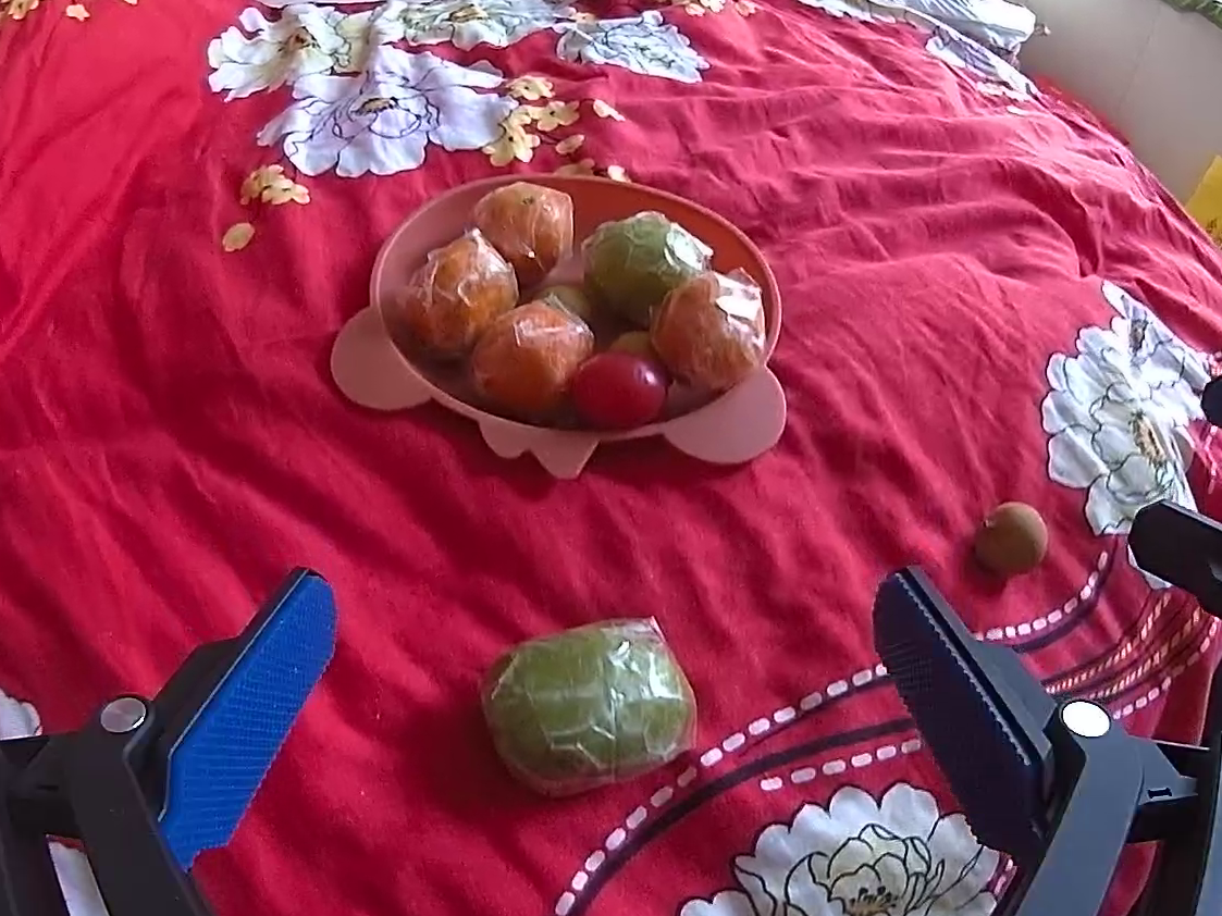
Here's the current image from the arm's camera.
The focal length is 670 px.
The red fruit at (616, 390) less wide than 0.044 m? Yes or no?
yes
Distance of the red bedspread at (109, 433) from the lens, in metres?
0.21 m
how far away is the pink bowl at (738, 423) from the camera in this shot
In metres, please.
0.22 m
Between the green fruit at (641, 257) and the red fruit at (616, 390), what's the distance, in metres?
0.06 m
